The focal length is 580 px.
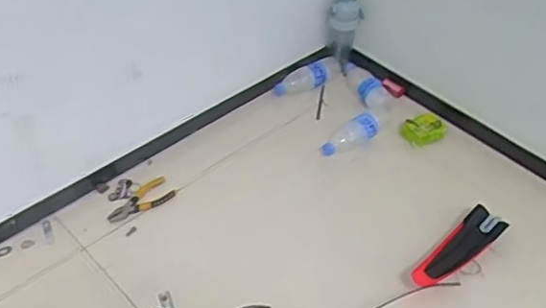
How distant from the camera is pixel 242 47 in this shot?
57.59 inches

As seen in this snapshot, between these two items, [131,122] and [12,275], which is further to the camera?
[131,122]

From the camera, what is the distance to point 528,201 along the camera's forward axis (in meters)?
1.26

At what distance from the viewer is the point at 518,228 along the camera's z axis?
123.5cm

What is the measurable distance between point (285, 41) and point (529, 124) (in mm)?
639

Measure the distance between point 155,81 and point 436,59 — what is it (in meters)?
0.87

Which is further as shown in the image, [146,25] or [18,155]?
[146,25]

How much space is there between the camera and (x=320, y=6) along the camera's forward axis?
1.50m

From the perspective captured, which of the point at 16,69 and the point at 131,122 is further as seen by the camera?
the point at 131,122

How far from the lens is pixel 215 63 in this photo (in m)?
1.44

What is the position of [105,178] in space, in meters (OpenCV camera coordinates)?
(-0.376, 0.056, 1.305)

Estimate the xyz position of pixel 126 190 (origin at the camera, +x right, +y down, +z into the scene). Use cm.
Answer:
(-32.7, 8.1, 129.9)

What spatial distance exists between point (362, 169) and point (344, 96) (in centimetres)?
20.7

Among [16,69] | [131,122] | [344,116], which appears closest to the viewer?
[16,69]

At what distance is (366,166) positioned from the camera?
144.5 centimetres

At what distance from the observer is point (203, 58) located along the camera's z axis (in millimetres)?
1412

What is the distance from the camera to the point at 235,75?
147.3cm

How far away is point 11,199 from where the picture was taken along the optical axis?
1144 millimetres

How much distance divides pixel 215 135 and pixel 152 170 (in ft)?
0.67

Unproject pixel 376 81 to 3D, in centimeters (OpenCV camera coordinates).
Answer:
(26.7, -18.8, 150.0)

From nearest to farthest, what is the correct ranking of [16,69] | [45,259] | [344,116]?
[16,69] → [45,259] → [344,116]

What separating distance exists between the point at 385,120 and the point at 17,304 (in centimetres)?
90.5

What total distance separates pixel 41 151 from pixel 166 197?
0.28m
